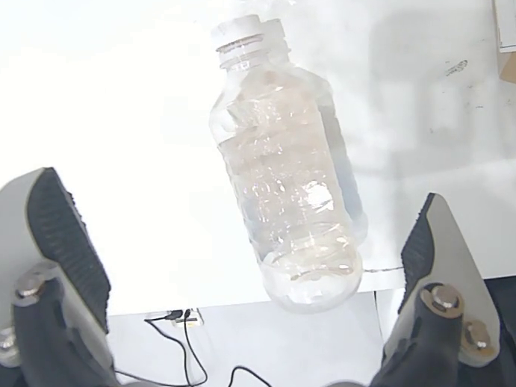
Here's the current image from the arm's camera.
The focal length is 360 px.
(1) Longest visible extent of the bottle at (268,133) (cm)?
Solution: 17.8
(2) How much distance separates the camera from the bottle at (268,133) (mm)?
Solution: 204
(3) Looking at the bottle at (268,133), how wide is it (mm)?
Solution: 62
